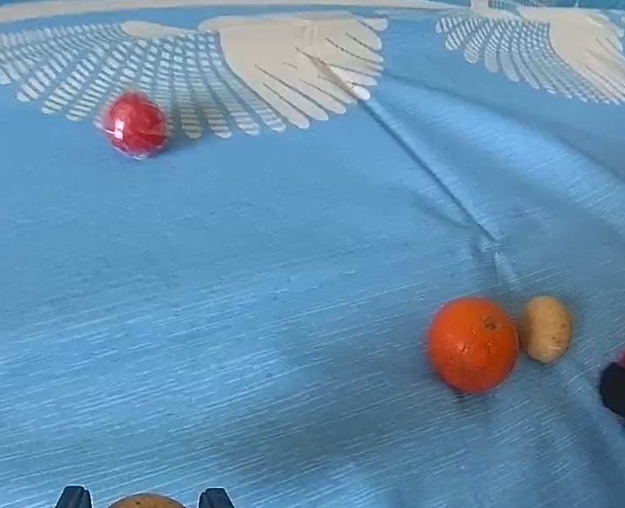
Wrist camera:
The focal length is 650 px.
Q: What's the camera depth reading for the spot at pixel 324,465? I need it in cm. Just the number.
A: 21.1
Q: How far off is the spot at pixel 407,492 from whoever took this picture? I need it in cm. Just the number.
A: 21.1
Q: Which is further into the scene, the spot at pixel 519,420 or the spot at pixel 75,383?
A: spot at pixel 519,420
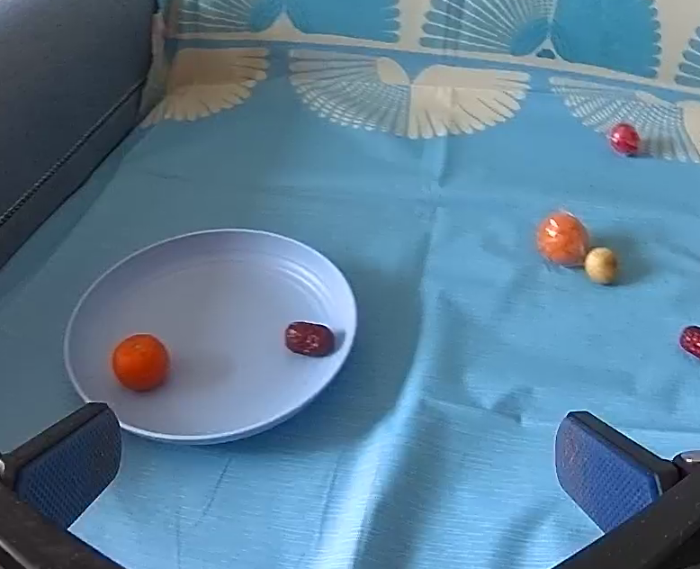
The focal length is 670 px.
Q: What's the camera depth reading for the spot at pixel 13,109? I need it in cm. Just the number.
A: 52.8
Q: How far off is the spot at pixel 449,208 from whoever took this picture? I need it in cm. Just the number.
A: 56.6
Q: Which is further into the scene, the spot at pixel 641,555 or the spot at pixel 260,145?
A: spot at pixel 260,145
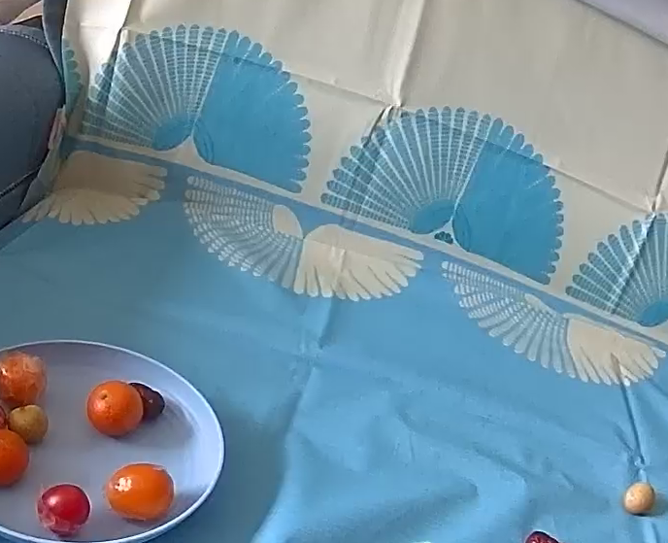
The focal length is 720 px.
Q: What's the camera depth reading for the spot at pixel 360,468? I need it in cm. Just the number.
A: 51.6
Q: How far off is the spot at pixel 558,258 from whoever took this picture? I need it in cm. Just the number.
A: 81.7
